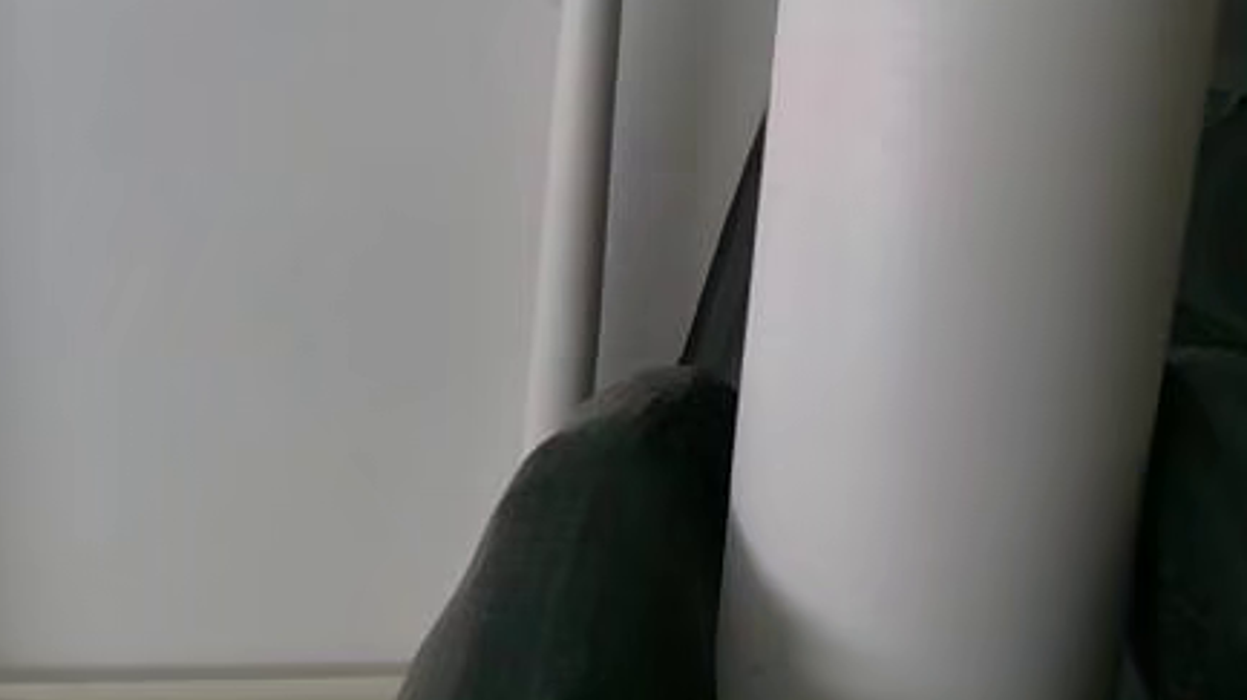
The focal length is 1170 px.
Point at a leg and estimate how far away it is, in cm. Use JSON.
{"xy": [992, 194], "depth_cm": 6.8}
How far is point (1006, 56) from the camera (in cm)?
6.8
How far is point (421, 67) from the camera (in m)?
0.54
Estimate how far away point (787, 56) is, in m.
0.07
